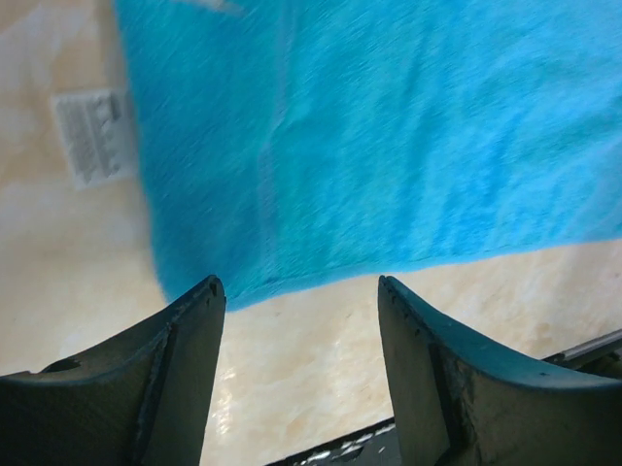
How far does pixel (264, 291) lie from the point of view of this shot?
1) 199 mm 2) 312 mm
1

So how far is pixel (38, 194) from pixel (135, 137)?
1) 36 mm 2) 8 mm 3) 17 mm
1

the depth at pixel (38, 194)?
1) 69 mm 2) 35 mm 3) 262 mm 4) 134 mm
4

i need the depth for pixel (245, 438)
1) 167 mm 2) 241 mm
2

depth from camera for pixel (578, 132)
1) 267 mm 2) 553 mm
1

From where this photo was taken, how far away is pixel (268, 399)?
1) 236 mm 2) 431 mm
1

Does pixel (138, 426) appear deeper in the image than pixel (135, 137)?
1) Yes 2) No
2

